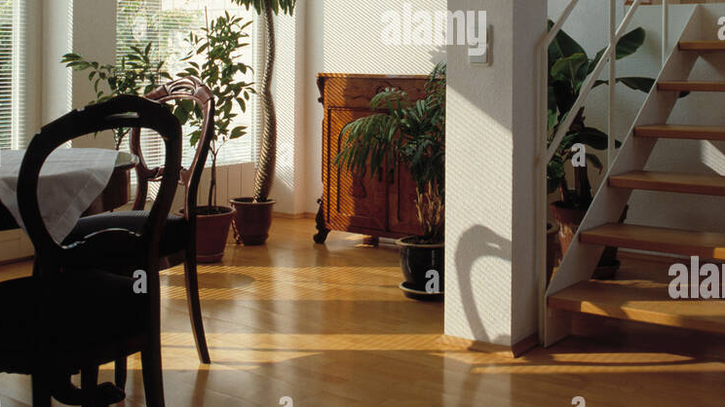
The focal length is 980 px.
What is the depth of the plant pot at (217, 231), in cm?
519.1
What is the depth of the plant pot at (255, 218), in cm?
565.2
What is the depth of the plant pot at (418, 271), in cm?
448.4
